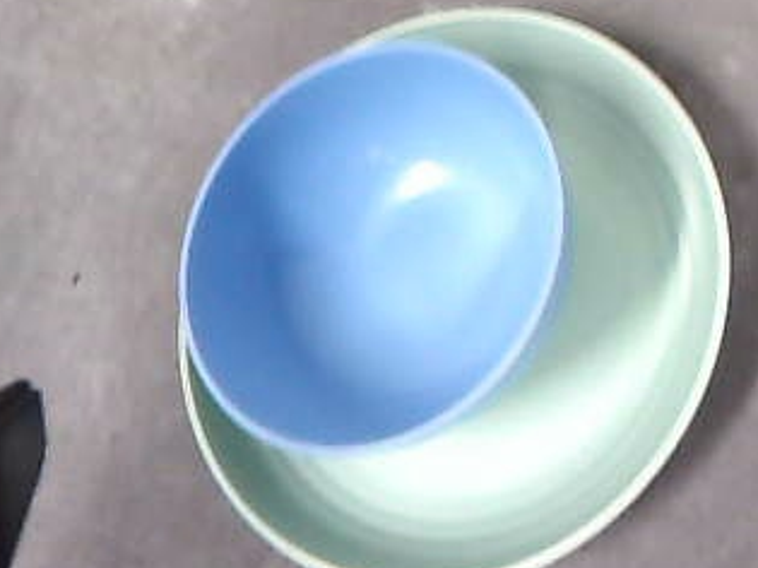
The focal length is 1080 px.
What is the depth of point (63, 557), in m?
0.409
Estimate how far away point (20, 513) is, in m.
0.118
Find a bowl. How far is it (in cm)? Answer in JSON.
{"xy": [371, 251], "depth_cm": 39.6}
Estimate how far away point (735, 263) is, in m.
0.348
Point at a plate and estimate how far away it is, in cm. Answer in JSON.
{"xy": [458, 511], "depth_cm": 35.4}
